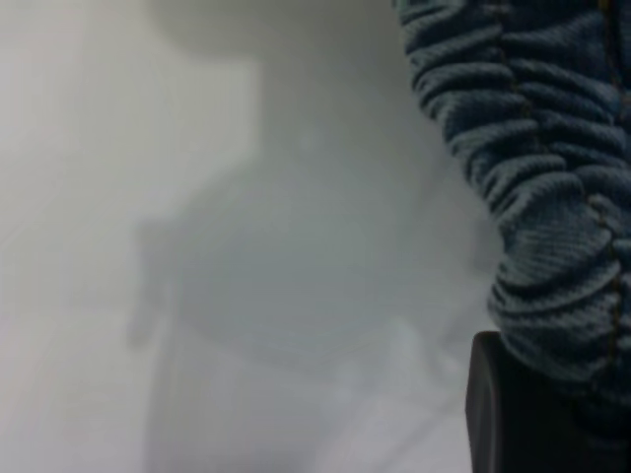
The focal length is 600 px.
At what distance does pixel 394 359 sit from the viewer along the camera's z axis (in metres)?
0.26

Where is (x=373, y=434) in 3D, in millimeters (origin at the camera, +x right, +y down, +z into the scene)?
(23, 85, 271)

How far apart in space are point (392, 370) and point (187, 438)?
0.303 feet

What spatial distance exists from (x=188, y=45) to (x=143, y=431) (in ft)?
0.52

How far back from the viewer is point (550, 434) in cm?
9.0

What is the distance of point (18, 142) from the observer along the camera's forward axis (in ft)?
0.71

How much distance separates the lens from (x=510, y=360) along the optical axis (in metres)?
0.11

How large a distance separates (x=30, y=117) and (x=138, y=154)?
38 mm

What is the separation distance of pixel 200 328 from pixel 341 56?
0.390 feet

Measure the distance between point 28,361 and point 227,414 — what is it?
0.269 feet

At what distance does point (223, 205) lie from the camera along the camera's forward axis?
0.754ft

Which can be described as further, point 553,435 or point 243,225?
point 243,225

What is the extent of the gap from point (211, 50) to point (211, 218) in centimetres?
6.1

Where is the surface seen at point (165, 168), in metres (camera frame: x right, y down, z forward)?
(-0.057, -0.028, 0.222)

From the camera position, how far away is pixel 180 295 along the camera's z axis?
24.1cm

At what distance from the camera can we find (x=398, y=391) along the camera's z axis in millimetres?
264

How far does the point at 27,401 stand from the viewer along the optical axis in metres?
0.25

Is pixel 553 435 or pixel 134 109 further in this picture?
pixel 134 109

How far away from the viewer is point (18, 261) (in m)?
0.23

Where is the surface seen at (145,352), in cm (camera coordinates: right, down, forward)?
(-7.1, 4.4, 24.5)
